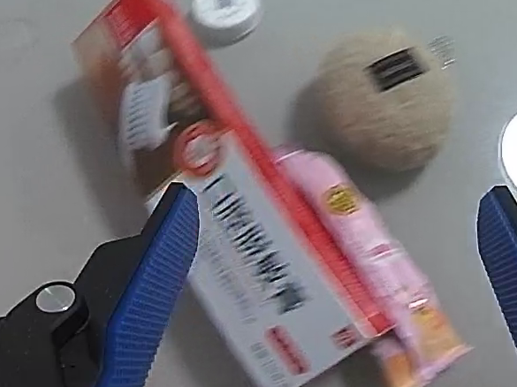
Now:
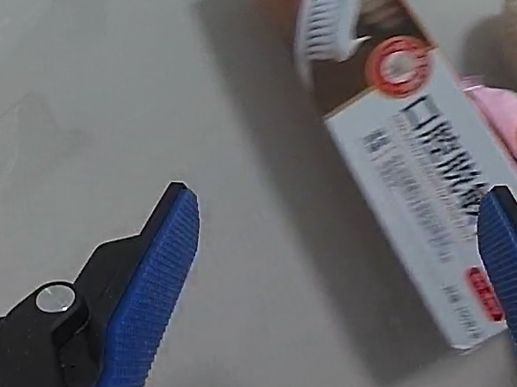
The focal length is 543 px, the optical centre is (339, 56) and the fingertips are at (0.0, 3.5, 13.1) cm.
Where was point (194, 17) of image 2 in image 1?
[53, 108]
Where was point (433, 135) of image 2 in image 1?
[230, 211]
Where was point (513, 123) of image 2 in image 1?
[320, 188]
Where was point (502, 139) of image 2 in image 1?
[306, 205]
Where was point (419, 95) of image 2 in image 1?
[216, 176]
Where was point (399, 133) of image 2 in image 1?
[202, 211]
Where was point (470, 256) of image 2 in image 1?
[269, 318]
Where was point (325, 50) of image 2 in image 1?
[142, 139]
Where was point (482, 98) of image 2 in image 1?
[295, 165]
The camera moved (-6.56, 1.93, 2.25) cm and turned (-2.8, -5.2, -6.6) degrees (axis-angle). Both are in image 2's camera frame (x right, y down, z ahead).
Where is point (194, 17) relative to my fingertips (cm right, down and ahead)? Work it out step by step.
In image 1: (53, 108)
Lens distortion: too large to triangulate
Depth by eye ~ 27.6 cm
Right of the camera ~ -7.6 cm
Down from the camera ~ -2.1 cm
From the fingertips = (right, down, depth) - fingertips = (-7.6, -2.1, 27.6) - (0.0, 3.5, 13.1) = (-7.6, -5.6, 14.5) cm
Between the fingers? no
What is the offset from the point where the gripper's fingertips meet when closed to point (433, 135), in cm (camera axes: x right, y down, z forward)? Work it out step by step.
In image 1: (230, 211)
Lens distortion: small
Corrected for the turn = (230, 211) rotated by (2.8, 5.2, 6.6) degrees = (266, 170)
Disparity in x = 266 - 433 = -167 px
Pixels from centre = 266 - 339 = -73 px
Depth = (focal length * move right - pixels from centre * move ahead) / disparity = (543 * (-6.56) - (-73) * 2.25) / (-167) = (-3562.08 - (-164.25)) / (-167) = -3397.83 / (-167) = 20.3 cm
Right of the camera = (x - centre x) * depth / focal length = (433 - 339) * 20.3 / 543 = 3.5 cm
Down from the camera = (y - centre y) * depth / focal length = (135 - 56) * 20.3 / 543 = 3.0 cm
From the fingertips = (right, down, depth) - fingertips = (3.5, 3.0, 20.3) - (0.0, 3.5, 13.1) = (3.5, -0.5, 7.2) cm
Between the fingers? no
